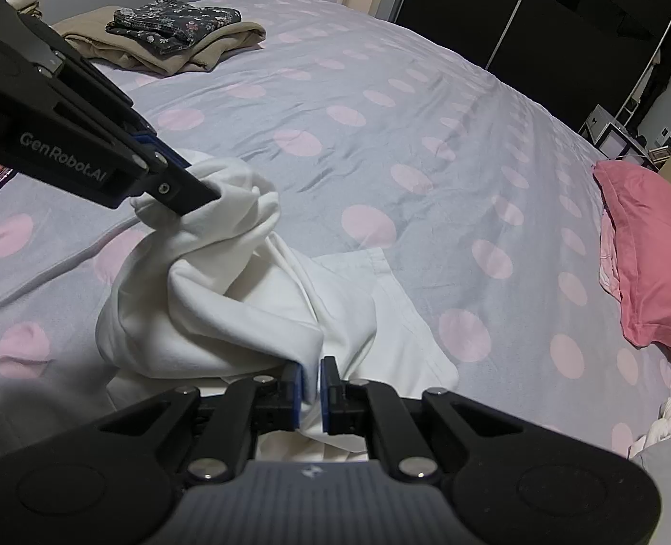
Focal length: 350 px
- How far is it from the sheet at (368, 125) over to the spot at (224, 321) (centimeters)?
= 56.4
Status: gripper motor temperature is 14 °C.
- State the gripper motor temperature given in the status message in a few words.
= 14 °C
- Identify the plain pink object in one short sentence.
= It is a pink pillow or cushion.
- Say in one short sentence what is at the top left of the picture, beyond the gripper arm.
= It is a small stack of folded cloth, with a dark patterned piece on top of a tan one.
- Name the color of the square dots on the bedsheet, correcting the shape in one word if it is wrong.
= Round
